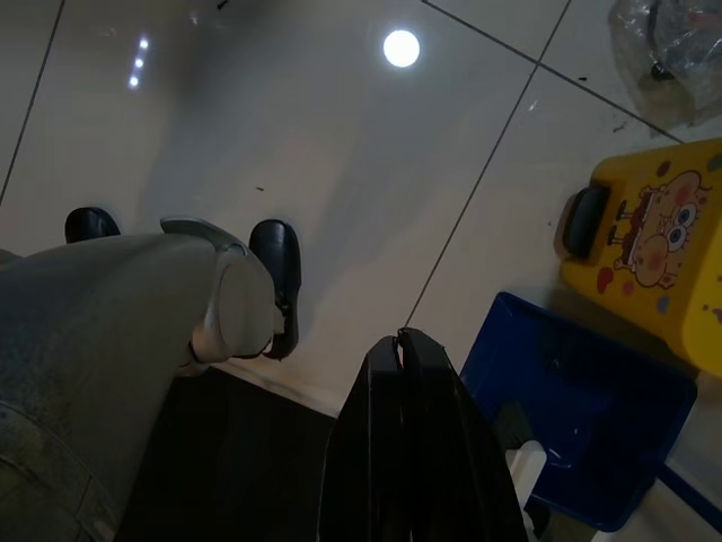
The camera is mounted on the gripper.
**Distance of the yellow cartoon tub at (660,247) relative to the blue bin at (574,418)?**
approximately 33.6 cm

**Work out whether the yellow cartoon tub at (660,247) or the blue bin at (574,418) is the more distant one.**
the blue bin

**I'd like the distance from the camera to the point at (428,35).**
approximately 59.7 cm

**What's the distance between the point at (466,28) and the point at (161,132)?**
approximately 42.6 cm

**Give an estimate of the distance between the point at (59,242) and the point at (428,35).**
approximately 57.9 cm

